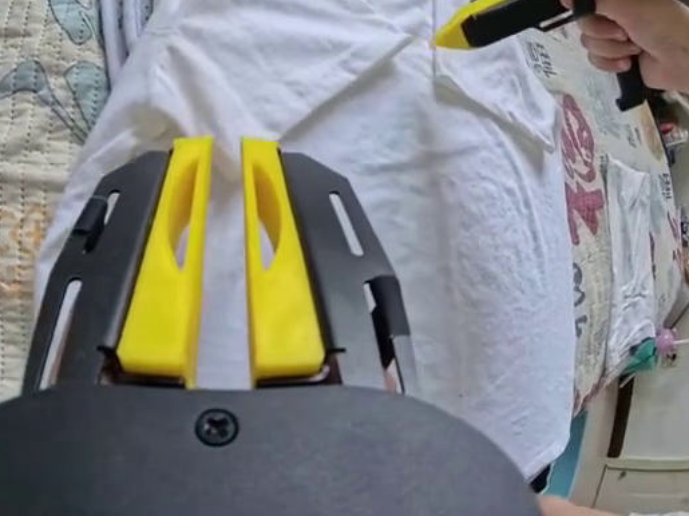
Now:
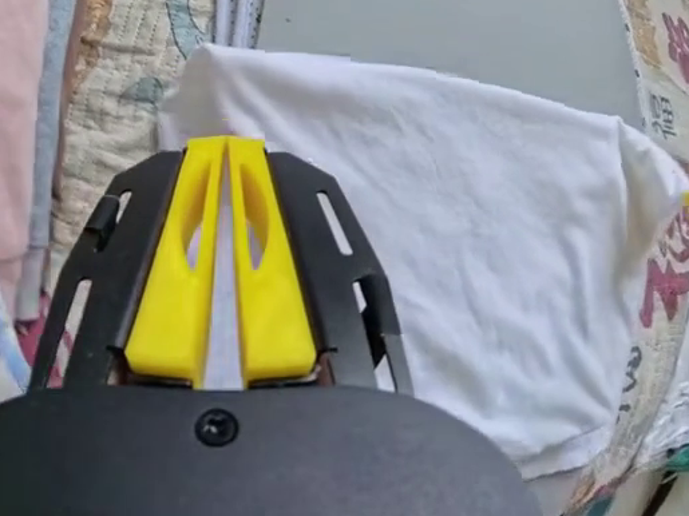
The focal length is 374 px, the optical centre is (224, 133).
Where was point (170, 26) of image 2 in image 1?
[47, 2]
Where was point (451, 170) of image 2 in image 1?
[376, 120]
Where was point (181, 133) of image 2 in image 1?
[75, 120]
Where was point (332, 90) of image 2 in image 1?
[245, 50]
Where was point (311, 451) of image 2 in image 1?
on the gripper
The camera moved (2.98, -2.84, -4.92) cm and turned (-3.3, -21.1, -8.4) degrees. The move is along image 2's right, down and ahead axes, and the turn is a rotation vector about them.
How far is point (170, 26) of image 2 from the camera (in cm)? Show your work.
Match in image 1: (47, 2)
Lens distortion: too large to triangulate
Estimated depth ≈ 31.8 cm
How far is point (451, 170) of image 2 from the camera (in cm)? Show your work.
Match in image 1: (376, 120)
Lens distortion: too large to triangulate
Estimated depth ≈ 26.0 cm
